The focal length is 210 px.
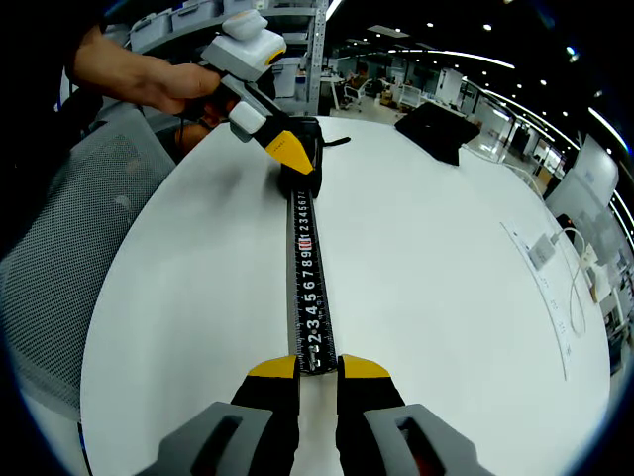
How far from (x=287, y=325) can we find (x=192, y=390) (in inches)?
3.54

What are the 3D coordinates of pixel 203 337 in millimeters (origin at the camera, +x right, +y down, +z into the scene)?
(-87, 64, 132)

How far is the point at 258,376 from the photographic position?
0.258 feet

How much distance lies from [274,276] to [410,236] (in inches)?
5.96

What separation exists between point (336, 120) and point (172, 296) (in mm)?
566

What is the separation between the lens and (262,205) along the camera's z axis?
231mm

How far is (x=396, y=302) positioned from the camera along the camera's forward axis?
6.54 inches

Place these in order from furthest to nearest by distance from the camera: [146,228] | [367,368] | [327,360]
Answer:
[146,228] → [327,360] → [367,368]

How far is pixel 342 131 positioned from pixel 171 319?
482 mm

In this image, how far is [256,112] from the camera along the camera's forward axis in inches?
6.03

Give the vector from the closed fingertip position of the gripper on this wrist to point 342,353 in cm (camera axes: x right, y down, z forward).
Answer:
(1.2, 1.0, 1.1)

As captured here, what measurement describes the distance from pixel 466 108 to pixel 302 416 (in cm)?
595.4

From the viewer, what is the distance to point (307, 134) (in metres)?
0.199

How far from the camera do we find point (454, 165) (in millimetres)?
401

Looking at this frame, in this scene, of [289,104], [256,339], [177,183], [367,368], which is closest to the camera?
[367,368]

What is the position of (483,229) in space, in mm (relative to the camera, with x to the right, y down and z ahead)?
(253, -36, 250)

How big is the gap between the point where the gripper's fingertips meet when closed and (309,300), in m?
0.034

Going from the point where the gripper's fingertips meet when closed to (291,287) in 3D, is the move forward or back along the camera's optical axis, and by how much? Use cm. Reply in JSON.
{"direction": "forward", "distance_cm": 4.3}

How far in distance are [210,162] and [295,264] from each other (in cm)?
28.1

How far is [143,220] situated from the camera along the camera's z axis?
8.06 inches

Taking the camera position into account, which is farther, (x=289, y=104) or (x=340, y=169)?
(x=289, y=104)

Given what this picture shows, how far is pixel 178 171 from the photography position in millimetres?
288

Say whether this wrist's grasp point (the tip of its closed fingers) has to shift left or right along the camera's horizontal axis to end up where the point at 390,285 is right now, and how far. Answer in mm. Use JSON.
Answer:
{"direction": "right", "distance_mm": 59}

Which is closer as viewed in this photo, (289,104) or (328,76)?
(289,104)

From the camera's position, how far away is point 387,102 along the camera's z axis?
391.2 cm

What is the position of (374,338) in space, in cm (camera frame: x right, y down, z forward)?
(4.2, 6.5, 14.5)

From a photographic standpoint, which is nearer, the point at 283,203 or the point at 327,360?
the point at 327,360
